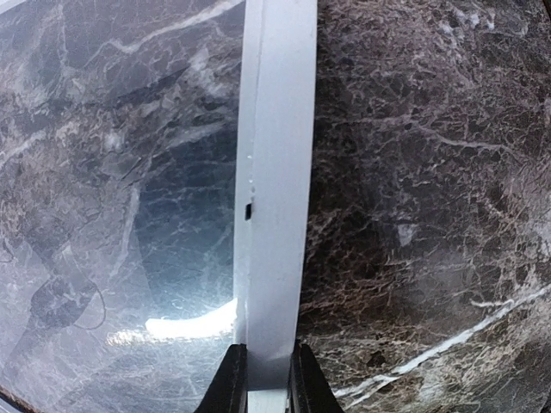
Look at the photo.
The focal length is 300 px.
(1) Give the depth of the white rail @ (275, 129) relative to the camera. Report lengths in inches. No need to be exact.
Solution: It's about 3 in away.
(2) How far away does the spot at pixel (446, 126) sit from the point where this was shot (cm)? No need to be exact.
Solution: I'd say 9 cm.
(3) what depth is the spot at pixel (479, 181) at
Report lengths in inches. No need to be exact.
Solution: 3 in, roughly.
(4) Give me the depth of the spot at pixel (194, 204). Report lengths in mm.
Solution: Somewhere near 100 mm.
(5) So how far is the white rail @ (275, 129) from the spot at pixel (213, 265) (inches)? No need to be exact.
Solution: Roughly 2 in.
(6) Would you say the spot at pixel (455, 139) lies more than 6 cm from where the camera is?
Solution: Yep.
